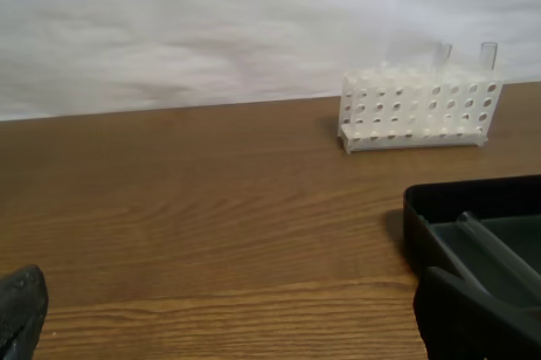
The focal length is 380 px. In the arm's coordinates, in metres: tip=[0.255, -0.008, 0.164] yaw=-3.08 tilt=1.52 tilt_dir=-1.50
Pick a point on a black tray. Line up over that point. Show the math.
Black tray: at (512, 232)
Going straight down, the gripper lands: below the image
Gap right in the image ≈ 0.247 m
Gap up in the image ≈ 0.208 m
Image right, in the arm's axes = (cos(yaw), sin(yaw)) = (cos(-3.08), sin(-3.08)) = (-0.998, -0.062)
Image up, in the arm's axes = (-sin(yaw), cos(yaw)) = (0.062, -0.998)
Move = gap right · image right + gap up · image up = 0.247 · (-0.998, -0.062) + 0.208 · (0.062, -0.998) = (-0.234, -0.223) m
Target = tip + move = (0.255, -0.008) + (-0.234, -0.223) = (0.021, -0.231) m
Length of the move = √((-0.234)² + (-0.223)²) = 0.323 m
Lined up before moving (within 0.02 m)? 0.323 ≥ 0.02, so no
